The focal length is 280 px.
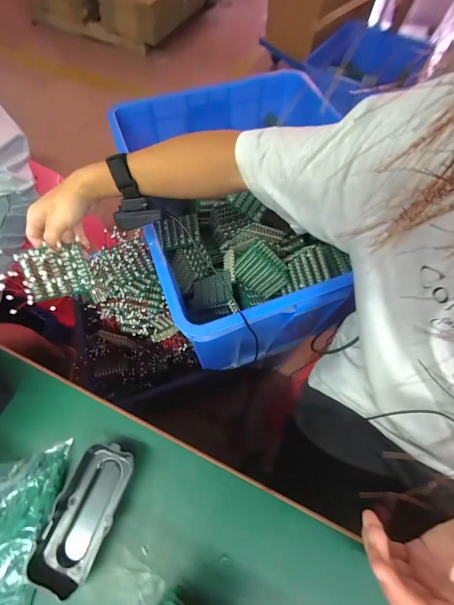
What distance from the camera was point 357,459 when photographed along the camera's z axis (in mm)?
458

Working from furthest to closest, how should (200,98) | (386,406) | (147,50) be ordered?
(147,50), (200,98), (386,406)

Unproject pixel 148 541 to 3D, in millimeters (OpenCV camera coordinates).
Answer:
(-73, 223, 264)

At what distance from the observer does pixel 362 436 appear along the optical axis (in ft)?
1.516

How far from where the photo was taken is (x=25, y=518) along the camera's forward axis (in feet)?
0.835

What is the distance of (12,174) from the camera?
667 mm

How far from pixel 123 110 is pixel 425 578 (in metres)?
0.872

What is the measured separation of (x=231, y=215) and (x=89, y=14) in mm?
2428

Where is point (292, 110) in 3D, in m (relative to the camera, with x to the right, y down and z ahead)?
(0.183, -0.539, 0.796)

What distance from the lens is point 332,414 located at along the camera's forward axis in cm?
48.2

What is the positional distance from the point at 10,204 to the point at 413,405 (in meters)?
0.907

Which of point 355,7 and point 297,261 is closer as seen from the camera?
point 297,261

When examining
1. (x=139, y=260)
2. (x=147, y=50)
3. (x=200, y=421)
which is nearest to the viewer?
(x=139, y=260)

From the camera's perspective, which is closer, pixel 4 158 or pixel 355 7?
pixel 4 158

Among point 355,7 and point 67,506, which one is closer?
point 67,506

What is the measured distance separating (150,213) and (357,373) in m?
0.407

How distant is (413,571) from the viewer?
23.5 centimetres

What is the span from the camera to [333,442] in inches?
18.56

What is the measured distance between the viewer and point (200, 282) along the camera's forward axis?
62.7cm

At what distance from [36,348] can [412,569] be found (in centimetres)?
92.6

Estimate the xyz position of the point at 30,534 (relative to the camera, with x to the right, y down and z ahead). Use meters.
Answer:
(-0.173, 0.205, 0.250)

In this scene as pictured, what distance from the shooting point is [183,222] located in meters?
0.701

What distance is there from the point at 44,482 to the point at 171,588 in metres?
0.149
